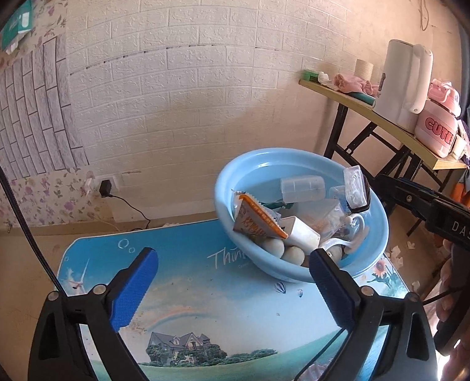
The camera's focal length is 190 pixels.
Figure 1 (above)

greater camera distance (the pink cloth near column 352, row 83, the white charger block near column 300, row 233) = pink cloth
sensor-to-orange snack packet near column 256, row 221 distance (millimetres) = 171
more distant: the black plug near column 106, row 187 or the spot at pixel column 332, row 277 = black plug near column 106, row 187
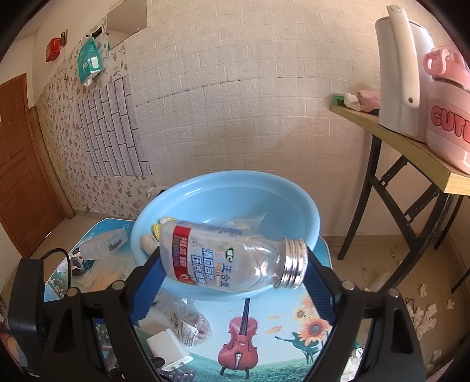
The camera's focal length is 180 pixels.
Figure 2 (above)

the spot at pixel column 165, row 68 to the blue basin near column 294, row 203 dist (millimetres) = 763
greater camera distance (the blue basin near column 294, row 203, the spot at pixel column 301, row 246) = blue basin near column 294, row 203
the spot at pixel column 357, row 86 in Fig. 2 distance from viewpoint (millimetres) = 460
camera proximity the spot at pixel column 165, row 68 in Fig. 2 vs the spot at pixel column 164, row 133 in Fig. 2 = spot at pixel column 165, row 68 in Fig. 2
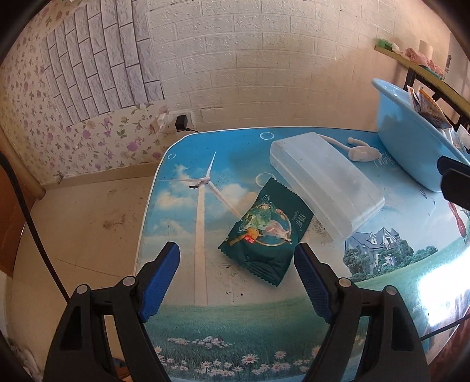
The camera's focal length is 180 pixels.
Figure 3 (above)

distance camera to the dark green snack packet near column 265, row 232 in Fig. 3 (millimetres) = 128
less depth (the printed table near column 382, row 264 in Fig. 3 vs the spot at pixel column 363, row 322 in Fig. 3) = spot at pixel column 363, row 322 in Fig. 3
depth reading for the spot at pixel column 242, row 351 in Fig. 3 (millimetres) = 86
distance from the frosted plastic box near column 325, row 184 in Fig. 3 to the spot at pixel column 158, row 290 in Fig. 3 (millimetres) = 136
